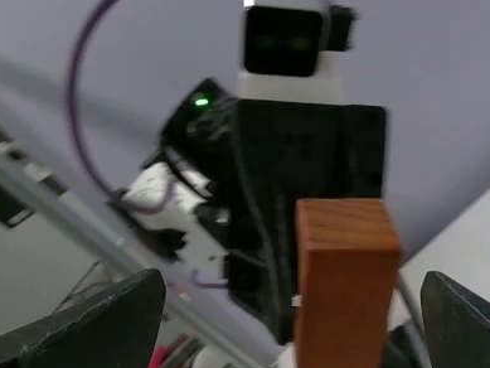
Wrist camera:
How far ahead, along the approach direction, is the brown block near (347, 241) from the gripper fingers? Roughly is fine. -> I'd say 1 centimeter.
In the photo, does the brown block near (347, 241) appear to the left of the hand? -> no
